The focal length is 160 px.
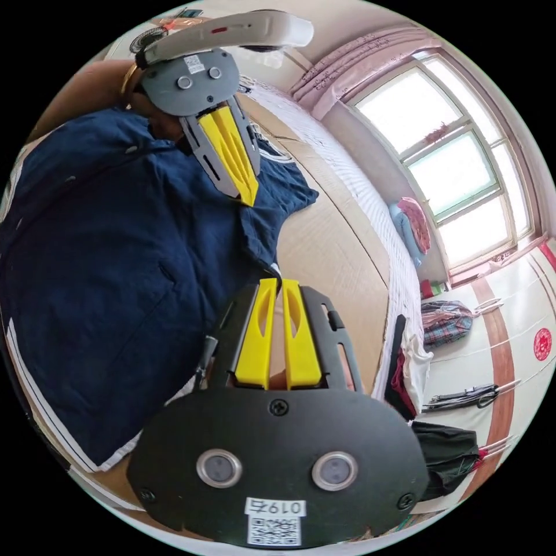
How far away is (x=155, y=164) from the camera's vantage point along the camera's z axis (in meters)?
0.179

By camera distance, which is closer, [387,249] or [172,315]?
[172,315]

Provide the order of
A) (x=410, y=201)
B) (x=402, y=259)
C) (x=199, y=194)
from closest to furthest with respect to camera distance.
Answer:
(x=199, y=194), (x=402, y=259), (x=410, y=201)

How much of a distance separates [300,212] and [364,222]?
520 millimetres

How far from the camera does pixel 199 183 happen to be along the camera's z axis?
23.0 centimetres

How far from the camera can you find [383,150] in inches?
63.48

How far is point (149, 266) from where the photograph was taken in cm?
15.4

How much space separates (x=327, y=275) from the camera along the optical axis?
37.7 cm

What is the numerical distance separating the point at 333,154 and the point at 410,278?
1.308 m

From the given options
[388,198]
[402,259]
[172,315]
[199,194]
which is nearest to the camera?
[172,315]

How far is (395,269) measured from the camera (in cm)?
94.6

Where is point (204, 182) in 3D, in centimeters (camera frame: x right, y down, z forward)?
(-13.1, -17.5, 23.6)

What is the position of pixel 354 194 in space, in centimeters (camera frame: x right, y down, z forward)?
(49.2, -57.8, 92.1)

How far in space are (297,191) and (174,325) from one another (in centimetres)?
40.2

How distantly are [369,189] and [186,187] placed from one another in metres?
1.925

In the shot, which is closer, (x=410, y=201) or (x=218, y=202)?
(x=218, y=202)

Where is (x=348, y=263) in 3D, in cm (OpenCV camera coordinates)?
(20.9, -5.5, 46.4)

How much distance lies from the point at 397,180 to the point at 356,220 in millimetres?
2153

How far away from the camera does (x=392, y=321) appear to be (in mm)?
618

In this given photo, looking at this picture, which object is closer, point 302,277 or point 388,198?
point 302,277

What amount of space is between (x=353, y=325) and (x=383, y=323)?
230 mm

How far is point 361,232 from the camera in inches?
25.21

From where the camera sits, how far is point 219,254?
219 millimetres
